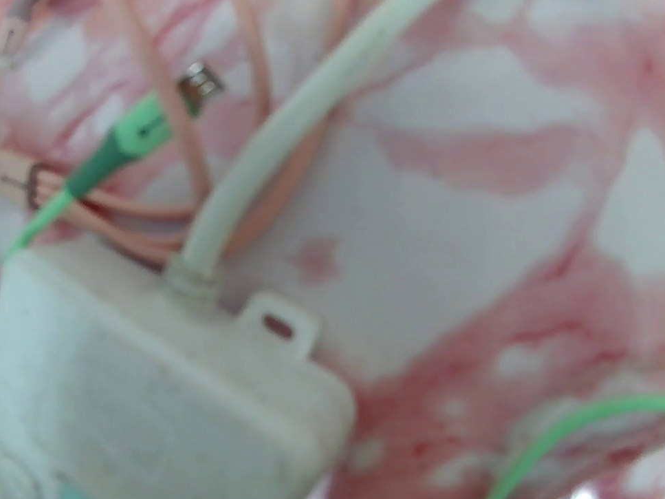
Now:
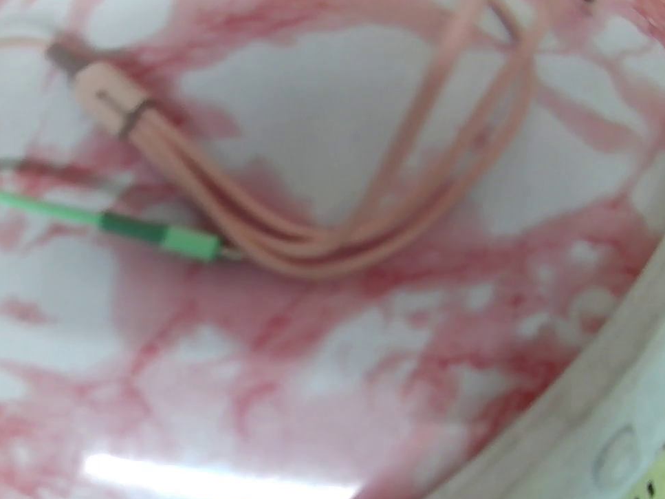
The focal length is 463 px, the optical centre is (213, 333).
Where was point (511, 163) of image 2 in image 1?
[373, 278]
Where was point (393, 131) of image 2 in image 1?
[220, 293]
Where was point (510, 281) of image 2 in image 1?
[404, 430]
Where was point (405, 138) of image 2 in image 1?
[233, 297]
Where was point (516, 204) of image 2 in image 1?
[391, 332]
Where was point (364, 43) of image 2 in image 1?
[169, 193]
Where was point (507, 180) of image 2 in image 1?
[372, 305]
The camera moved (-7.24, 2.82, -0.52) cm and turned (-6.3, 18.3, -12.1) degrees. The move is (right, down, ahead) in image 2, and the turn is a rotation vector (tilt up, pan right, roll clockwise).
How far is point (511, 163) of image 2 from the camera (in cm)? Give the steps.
In image 1: (373, 278)
Lens distortion: too large to triangulate
Depth ≈ 9.4 cm
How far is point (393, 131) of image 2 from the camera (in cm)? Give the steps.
In image 1: (220, 293)
Lens distortion: too large to triangulate
Depth ≈ 10.1 cm
